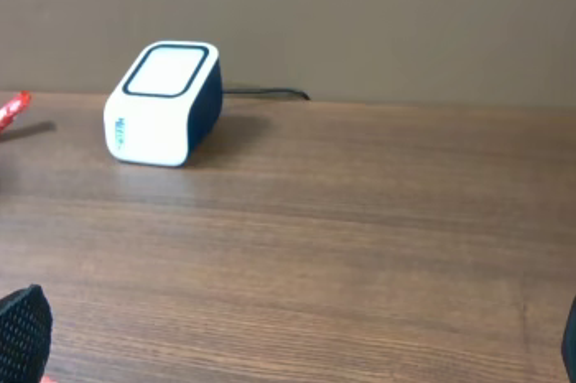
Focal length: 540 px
For the white barcode scanner, the width is 11 cm.
The z-distance from the camera to the white barcode scanner is 50 cm.
